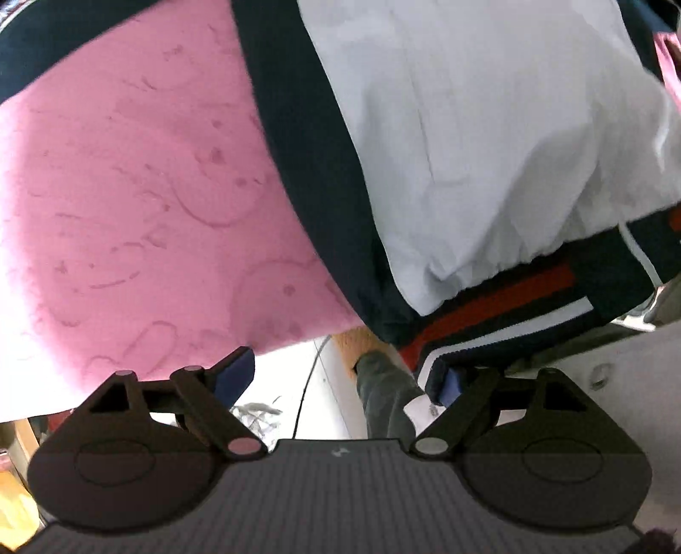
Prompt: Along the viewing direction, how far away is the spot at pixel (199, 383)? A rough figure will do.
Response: about 3 inches

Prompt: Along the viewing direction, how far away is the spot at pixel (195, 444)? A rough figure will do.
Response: about 2 inches

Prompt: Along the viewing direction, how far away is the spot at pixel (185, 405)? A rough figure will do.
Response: about 3 inches

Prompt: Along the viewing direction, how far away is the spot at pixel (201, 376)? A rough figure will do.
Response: about 4 inches

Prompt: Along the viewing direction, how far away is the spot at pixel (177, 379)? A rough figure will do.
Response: about 3 inches

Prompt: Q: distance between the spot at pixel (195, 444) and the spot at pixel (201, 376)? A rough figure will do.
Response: about 2 inches

